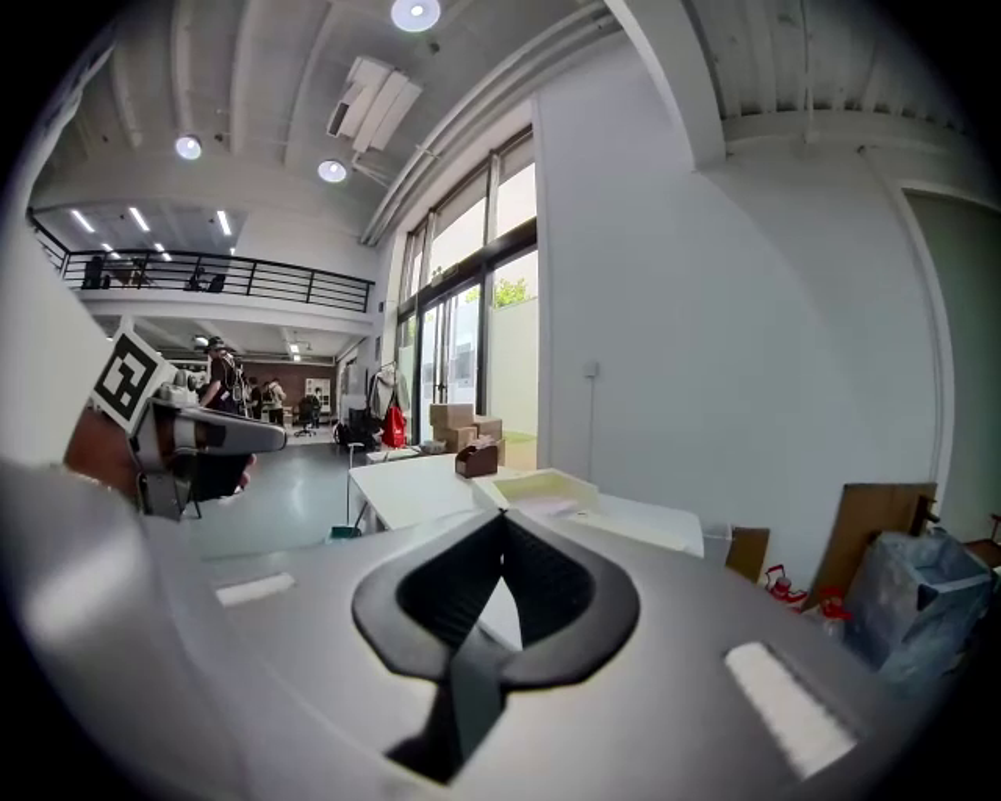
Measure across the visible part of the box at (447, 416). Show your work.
Real span ≈ 32.6 cm
Endpoints: (429, 416), (473, 416)
Span in the image = 473 − 429 = 44 px
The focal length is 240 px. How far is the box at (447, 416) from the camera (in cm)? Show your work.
Depth = focal length × real span ÷ span in the image = 240 × 32.6 ÷ 44 = 177.8 cm
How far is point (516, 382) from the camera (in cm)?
220.1
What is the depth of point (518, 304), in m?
2.205
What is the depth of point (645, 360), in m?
1.112
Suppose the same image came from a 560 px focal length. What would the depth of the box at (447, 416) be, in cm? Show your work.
Depth = focal length × real span ÷ span in the image = 560 × 32.6 ÷ 44 = 414.9 cm
